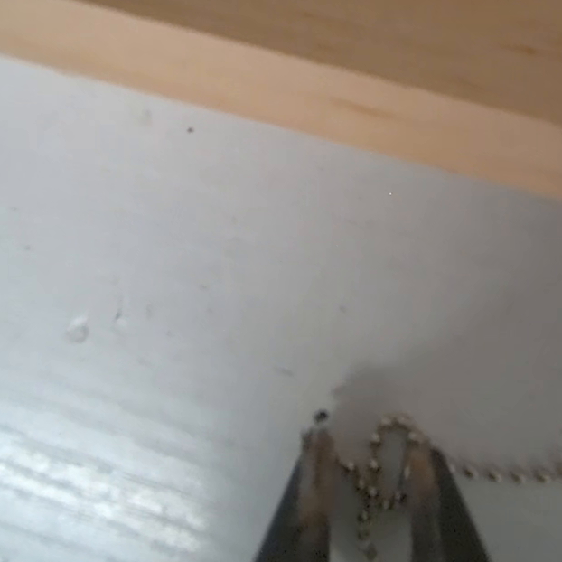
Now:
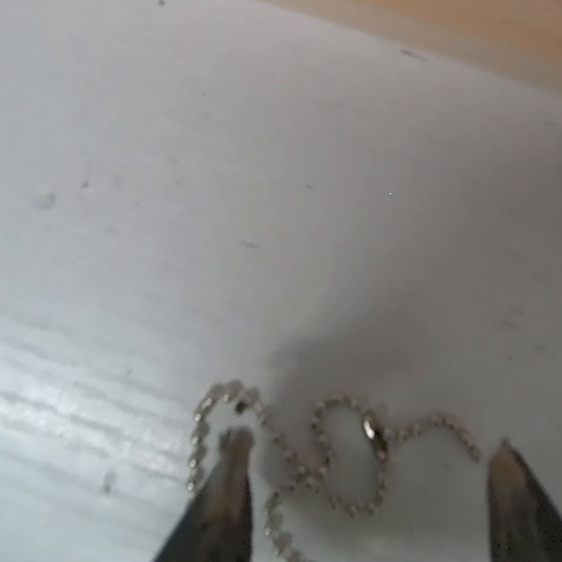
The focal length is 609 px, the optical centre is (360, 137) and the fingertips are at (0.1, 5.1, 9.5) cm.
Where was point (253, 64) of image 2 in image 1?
[282, 186]
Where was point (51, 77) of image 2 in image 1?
[82, 206]
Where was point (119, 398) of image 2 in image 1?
[154, 537]
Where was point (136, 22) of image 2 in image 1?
[166, 150]
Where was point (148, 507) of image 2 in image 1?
out of view
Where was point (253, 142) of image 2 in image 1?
[285, 264]
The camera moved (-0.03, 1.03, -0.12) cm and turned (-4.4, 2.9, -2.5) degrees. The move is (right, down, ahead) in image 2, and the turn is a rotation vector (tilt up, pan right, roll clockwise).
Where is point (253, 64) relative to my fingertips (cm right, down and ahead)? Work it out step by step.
Same point in image 1: (282, 186)
Lens distortion: small, but non-square pixels can throw off triangulation
Depth ~ 9.9 cm
Right of the camera = (x - centre x) * depth / focal length = (253 - 360) * 9.9 / 609 = -1.7 cm
Down from the camera = (y - centre y) * depth / focal length = (64 - 137) * 9.9 / 609 = -1.2 cm
Offset = (right, down, depth) - fingertips = (-1.7, -1.2, 9.9) - (0.1, 5.1, 9.5) = (-1.8, -6.3, 0.4) cm
Between the fingers? no
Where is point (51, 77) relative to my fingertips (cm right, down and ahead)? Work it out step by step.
Same point in image 1: (82, 206)
Lens distortion: small, but non-square pixels can throw off triangulation
Depth ~ 9.8 cm
Right of the camera = (x - centre x) * depth / focal length = (51 - 360) * 9.8 / 609 = -5.0 cm
Down from the camera = (y - centre y) * depth / focal length = (77 - 137) * 9.8 / 609 = -1.0 cm
Offset = (right, down, depth) - fingertips = (-5.0, -1.0, 9.8) - (0.1, 5.1, 9.5) = (-5.1, -6.1, 0.3) cm
Between the fingers? no
